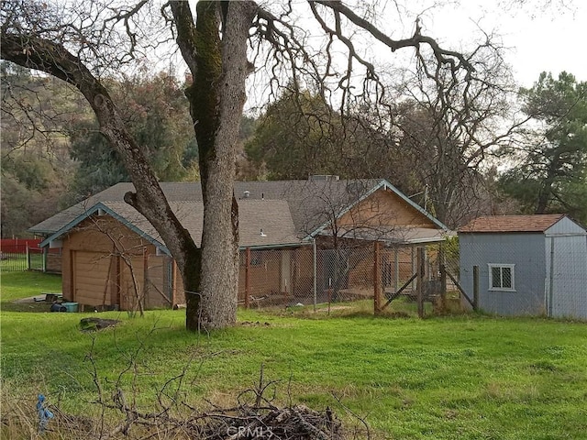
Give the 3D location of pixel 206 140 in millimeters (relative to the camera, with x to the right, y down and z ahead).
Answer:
(-1559, -1427, 11617)

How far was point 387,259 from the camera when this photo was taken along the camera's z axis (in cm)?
2422

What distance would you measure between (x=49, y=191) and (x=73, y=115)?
42.8m

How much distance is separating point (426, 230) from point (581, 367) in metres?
18.3

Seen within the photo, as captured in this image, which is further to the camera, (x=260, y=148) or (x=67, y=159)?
(x=67, y=159)

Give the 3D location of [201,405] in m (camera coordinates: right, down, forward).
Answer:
(-0.90, 1.81, 6.29)

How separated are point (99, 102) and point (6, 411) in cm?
642

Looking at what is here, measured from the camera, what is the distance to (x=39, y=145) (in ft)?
34.6

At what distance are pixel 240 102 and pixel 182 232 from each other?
2.59 m

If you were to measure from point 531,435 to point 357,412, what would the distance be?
5.67ft

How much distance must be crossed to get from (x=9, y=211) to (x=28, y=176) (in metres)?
3.74

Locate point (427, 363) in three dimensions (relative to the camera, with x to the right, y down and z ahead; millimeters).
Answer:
(1910, 2040, 9180)

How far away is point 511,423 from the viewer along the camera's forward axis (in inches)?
251

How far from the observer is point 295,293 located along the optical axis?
73.8 feet

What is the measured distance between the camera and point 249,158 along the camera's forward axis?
1745 inches

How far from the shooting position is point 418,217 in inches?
1106

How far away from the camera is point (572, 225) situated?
16891 mm

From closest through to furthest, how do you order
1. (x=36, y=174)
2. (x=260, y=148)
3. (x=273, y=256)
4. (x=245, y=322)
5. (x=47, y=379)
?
(x=47, y=379) → (x=245, y=322) → (x=273, y=256) → (x=260, y=148) → (x=36, y=174)

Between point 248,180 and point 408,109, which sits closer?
point 408,109

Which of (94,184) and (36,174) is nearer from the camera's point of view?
(94,184)

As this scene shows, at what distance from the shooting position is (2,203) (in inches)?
1868

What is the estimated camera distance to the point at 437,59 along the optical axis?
1191cm

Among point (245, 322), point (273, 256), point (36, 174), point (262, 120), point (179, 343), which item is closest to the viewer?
point (179, 343)
